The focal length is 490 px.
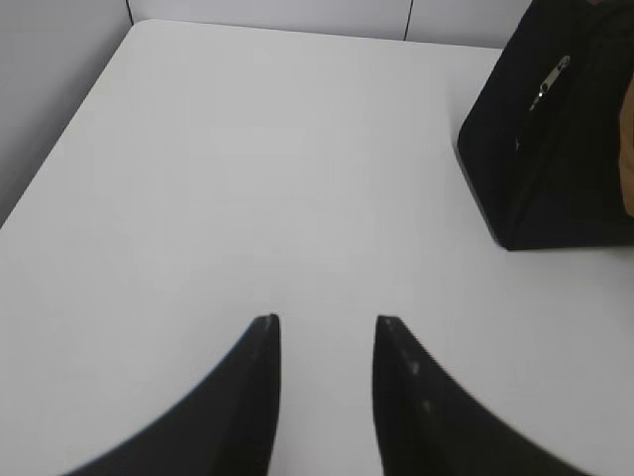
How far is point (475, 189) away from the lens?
0.49m

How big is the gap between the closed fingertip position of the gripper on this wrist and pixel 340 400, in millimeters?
246

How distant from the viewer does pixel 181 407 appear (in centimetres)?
7.9

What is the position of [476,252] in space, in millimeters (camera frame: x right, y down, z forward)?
(145, 28, 443)

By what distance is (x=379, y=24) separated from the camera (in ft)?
2.29

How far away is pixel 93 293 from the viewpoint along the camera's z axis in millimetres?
395

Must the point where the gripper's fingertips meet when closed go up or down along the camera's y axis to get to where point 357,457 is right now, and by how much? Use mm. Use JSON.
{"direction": "down", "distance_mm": 120}

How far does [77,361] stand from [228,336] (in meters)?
0.11

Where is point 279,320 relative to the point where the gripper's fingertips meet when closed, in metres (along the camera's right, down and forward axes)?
(-0.032, 0.043, 0.264)

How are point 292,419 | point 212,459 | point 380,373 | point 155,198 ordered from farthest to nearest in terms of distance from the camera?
1. point 155,198
2. point 292,419
3. point 380,373
4. point 212,459

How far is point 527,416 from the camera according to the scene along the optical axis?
346 millimetres

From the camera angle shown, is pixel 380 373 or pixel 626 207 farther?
pixel 626 207

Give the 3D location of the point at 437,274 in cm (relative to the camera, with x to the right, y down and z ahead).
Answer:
(10.5, 4.6, 42.5)

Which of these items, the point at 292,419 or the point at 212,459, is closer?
the point at 212,459

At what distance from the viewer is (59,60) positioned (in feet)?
1.77

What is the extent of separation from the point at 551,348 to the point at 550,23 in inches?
9.96

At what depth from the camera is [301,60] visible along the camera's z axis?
0.65 metres

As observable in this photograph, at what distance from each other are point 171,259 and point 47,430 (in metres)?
0.15

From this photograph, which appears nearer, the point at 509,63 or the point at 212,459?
the point at 212,459

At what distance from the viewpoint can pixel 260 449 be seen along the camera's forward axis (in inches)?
3.59

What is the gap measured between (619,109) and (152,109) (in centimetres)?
46.2

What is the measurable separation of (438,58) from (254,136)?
0.30 m

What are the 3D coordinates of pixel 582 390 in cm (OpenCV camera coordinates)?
(19.5, 12.4, 36.1)

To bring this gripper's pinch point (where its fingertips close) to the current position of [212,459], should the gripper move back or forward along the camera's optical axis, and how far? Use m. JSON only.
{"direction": "back", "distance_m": 0.056}

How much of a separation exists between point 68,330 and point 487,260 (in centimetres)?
35.0

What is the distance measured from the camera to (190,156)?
51.4 cm

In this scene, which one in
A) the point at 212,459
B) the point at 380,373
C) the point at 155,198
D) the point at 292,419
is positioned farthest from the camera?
the point at 155,198
